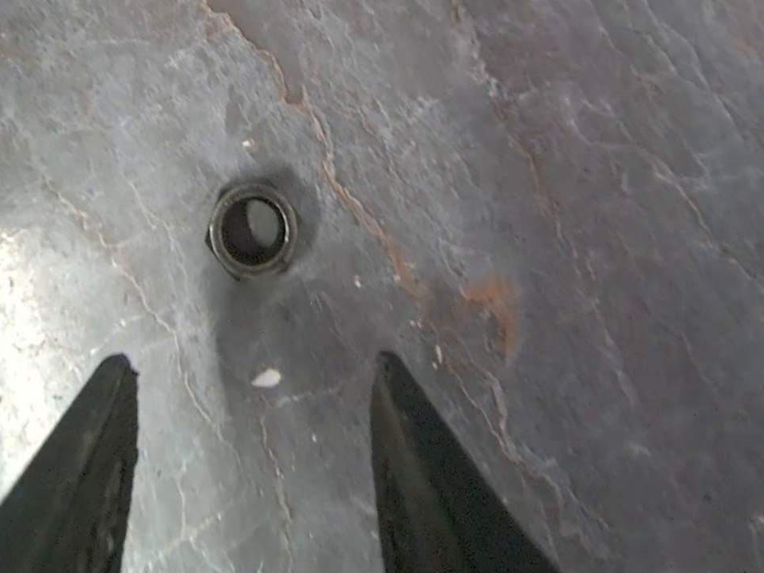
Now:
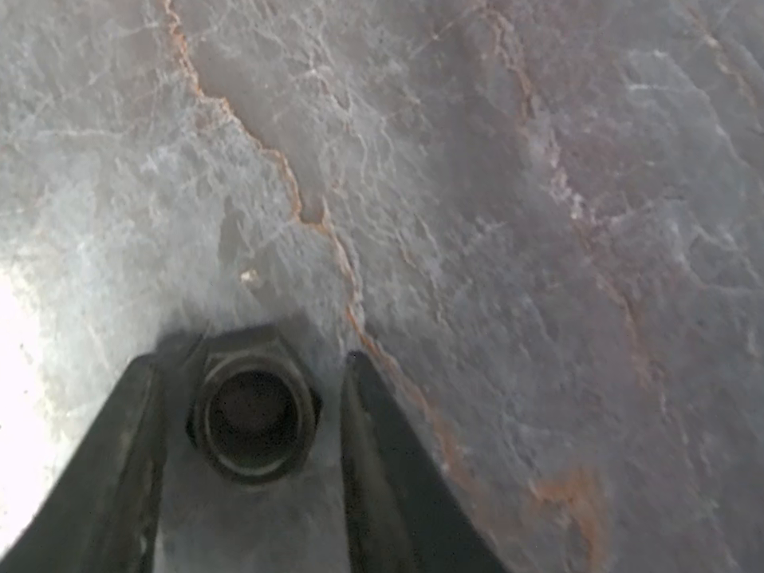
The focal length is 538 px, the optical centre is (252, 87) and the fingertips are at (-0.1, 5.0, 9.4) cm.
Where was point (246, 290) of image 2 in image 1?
[246, 153]
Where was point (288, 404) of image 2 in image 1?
[278, 223]
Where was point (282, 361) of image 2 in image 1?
[274, 193]
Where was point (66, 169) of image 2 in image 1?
[109, 68]
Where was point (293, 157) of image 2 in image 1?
[279, 55]
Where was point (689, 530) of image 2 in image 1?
[578, 319]
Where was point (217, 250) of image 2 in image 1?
[224, 124]
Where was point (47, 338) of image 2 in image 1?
[99, 192]
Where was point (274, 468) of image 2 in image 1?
[269, 265]
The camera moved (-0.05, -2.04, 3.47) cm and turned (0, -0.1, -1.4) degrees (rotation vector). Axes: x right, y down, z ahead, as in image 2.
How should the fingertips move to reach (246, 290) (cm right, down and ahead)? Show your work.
Match in image 1: (246, 153)
Lens distortion: small
Without the rotation = (246, 153) rotated by (0, 0.1, 1.4) degrees = (245, 153)
Shift in y = 153 − 290 = -137 px
Pixels from centre = 153 − 87 = 66 px
Depth = (focal length × move down − pixels from centre × move ahead) / shift = (538 × (-2.04) − 66 × 3.47) / (-137) = (-1097.52 − 229.02) / (-137) = -1326.54 / (-137) = 9.7 cm
Right of the camera ≈ -0.1 cm
Down from the camera ≈ 3.4 cm
From the fingertips = (right, down, depth) − fingertips = (-0.1, 3.4, 9.7) − (-0.1, 5.0, 9.4) = (0.0, -1.6, 0.3) cm
Between the fingers? maybe
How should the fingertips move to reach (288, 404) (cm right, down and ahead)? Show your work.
Match in image 1: (278, 223)
Lens distortion: small
Without the rotation = (278, 223) rotated by (0, 0.1, 1.4) degrees = (276, 224)
Shift in y = 224 − 404 = -180 px
Pixels from centre = 224 − 87 = 137 px
Depth = (focal length × move down − pixels from centre × move ahead) / shift = (538 × (-2.04) − 137 × 3.47) / (-180) = (-1097.52 − 475.39) / (-180) = -1572.91 / (-180) = 8.7 cm
Right of the camera ≈ 0.6 cm
Down from the camera ≈ 4.9 cm
From the fingertips = (right, down, depth) − fingertips = (0.6, 4.9, 8.7) − (-0.1, 5.0, 9.4) = (0.7, -0.1, -0.7) cm
Between the fingers? yes
